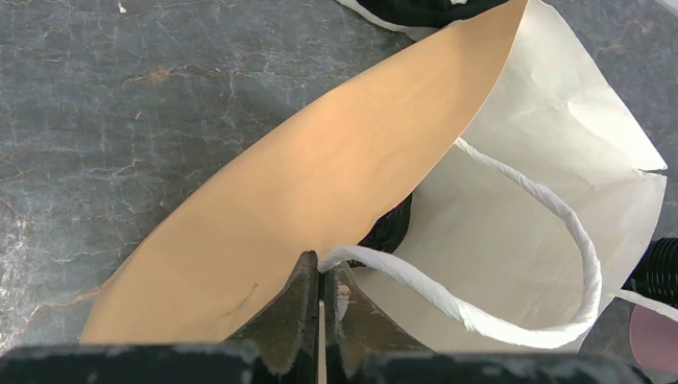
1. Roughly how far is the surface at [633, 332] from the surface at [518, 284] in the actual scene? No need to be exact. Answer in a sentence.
The surface at [518, 284] lies at a distance from the surface at [633, 332] of about 54 centimeters.
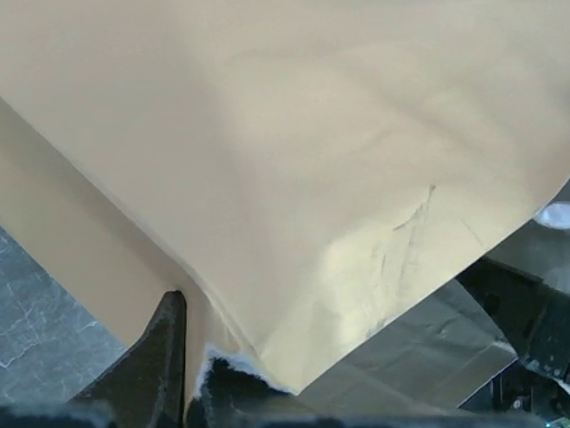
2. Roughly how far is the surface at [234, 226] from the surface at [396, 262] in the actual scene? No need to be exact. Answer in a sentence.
The surface at [396, 262] lies at a distance from the surface at [234, 226] of about 4 centimeters.
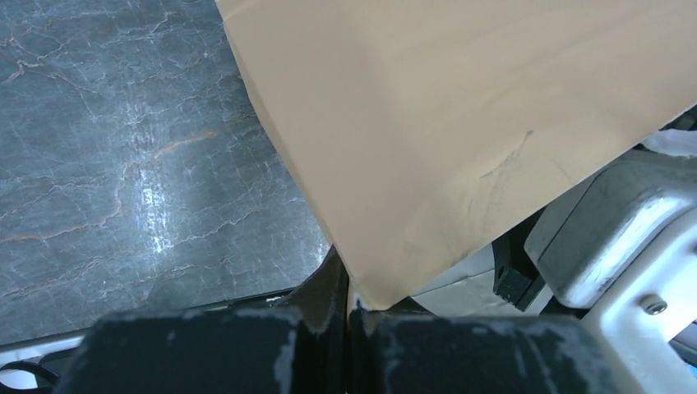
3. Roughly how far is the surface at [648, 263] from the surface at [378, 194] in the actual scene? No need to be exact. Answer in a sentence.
The surface at [378, 194] lies at a distance from the surface at [648, 263] of about 7 centimeters.
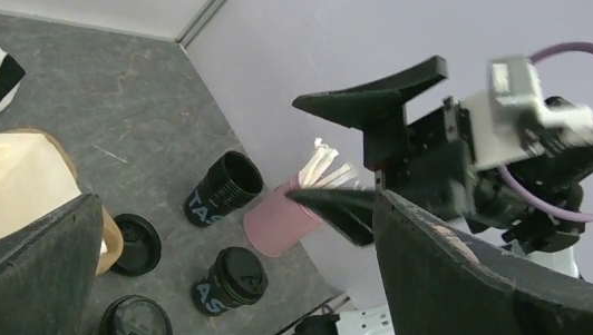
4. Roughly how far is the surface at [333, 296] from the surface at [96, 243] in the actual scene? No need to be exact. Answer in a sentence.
The surface at [96, 243] lies at a distance from the surface at [333, 296] of about 94 centimeters.
